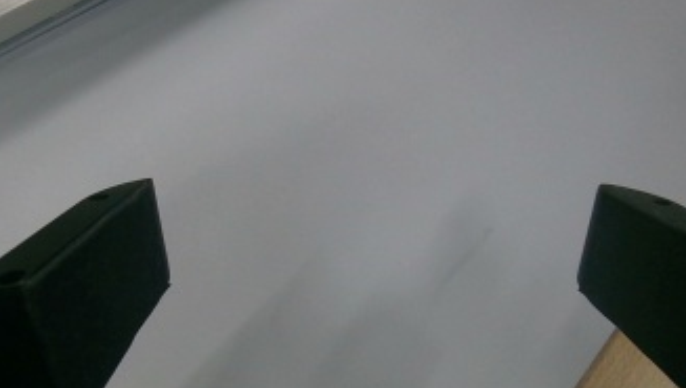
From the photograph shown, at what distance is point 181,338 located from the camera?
126 mm

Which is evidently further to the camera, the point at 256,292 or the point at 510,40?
the point at 510,40

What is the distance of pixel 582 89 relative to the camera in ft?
0.589

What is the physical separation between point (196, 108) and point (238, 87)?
1.8 cm

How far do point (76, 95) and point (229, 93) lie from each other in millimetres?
60

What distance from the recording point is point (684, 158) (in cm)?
16.2

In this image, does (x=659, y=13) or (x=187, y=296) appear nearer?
(x=187, y=296)

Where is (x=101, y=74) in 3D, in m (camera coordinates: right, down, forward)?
(-0.097, -0.048, 0.184)

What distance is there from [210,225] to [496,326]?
92mm

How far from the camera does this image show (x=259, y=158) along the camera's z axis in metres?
0.161

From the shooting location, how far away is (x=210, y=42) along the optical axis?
194 mm

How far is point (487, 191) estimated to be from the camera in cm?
15.3

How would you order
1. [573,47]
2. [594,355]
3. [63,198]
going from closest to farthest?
[594,355] → [63,198] → [573,47]

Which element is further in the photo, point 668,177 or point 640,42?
point 640,42

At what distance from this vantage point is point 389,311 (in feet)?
0.429

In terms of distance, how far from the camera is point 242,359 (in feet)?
0.404

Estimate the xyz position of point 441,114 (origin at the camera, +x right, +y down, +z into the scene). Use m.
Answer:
(0.037, -0.030, 0.172)

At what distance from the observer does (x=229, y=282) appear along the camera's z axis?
5.34 inches

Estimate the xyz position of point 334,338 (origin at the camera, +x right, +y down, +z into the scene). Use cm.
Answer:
(-0.2, 4.1, 12.6)

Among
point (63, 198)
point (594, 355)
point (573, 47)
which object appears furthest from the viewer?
point (573, 47)

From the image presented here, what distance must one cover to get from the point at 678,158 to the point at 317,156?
12.8 cm

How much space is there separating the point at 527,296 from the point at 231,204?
0.097 meters

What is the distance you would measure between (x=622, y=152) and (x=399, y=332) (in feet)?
0.348
